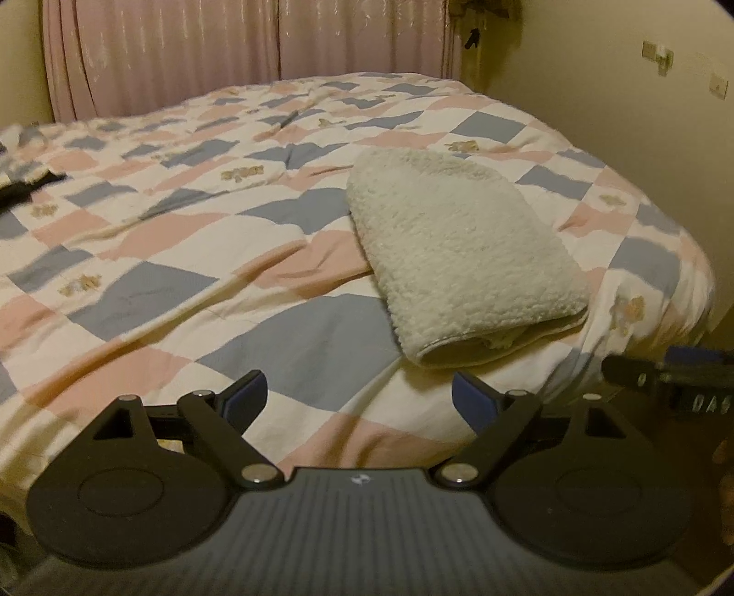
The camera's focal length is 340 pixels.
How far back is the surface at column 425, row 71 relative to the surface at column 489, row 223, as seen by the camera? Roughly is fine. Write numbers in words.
Sixty inches.
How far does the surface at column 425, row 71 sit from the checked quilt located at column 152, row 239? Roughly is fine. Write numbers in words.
Eighty-three inches.
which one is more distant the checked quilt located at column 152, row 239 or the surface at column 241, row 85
The surface at column 241, row 85.
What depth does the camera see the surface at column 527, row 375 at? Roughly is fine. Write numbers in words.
Eleven inches.
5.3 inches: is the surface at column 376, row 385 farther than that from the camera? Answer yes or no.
Yes.
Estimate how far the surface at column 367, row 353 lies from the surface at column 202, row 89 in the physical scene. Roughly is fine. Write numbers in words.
Seventy-nine inches.
